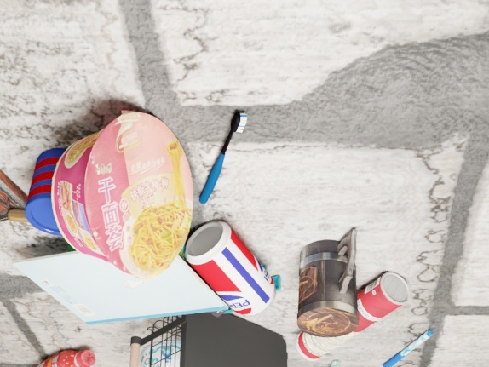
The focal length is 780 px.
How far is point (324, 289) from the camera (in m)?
0.989
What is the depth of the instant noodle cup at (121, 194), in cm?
87.5
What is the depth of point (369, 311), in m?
1.140
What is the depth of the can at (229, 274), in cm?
104.3
